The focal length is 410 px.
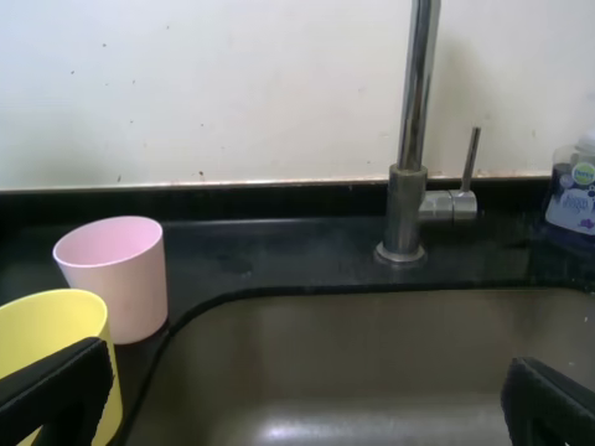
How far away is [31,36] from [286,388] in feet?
1.478

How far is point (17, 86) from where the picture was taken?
17.54 inches

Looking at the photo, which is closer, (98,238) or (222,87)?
(98,238)

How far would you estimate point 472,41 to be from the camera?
16.79 inches

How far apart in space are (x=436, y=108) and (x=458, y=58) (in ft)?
0.179

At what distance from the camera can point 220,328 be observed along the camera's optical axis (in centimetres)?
37.0

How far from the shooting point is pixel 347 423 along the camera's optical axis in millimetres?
422

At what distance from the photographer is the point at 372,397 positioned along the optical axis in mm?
428

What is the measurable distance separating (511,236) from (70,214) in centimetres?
51.2

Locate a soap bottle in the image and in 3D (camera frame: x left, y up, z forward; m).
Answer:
(588,186), at (-0.293, 0.037, 0.400)

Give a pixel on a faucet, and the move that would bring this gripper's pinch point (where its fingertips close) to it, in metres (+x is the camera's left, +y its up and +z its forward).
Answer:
[414,138], offset (-0.102, 0.111, 0.264)

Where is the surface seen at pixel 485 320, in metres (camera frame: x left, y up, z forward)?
(-0.182, -0.094, 0.387)

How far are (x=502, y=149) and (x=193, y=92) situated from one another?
0.364m

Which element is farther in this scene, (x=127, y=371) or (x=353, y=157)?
(x=353, y=157)

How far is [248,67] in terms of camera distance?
1.439 feet

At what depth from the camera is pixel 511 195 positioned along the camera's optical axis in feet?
1.589

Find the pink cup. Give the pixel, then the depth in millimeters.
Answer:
(117, 273), 289 millimeters

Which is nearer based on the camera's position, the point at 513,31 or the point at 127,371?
the point at 127,371

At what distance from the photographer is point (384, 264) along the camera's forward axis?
401 mm

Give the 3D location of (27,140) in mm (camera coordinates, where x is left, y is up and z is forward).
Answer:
(309, 95, 471)
